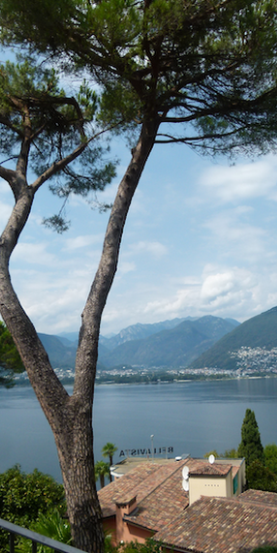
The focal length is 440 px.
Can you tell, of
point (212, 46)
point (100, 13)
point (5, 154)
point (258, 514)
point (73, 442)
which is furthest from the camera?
point (258, 514)

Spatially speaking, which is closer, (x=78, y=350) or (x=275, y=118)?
(x=78, y=350)

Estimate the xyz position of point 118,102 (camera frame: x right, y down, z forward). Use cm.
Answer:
(-23, -198, 496)

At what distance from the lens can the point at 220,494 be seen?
13994mm

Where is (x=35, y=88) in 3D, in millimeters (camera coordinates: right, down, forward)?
(-1289, -2346, 5450)

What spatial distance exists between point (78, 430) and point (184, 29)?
4064 millimetres

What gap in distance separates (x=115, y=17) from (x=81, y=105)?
1.97 metres

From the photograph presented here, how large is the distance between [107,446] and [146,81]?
28.5 metres

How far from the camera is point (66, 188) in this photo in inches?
259

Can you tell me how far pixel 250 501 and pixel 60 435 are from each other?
11724 mm

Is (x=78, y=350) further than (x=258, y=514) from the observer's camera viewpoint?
No

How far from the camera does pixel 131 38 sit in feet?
13.9

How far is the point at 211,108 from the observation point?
5.28m

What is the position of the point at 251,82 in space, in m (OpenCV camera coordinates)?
(1.32, -2.26, 5.12)

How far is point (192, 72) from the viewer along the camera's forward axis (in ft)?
16.5

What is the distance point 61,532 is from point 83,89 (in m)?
5.03

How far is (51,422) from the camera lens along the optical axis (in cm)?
338

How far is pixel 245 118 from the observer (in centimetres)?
542

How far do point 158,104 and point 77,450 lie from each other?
3.70m

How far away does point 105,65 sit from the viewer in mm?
4711

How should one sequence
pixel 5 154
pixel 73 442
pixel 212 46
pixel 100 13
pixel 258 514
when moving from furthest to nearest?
pixel 258 514 > pixel 5 154 > pixel 212 46 > pixel 100 13 > pixel 73 442

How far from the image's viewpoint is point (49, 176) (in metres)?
5.08

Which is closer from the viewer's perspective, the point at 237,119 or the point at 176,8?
the point at 176,8
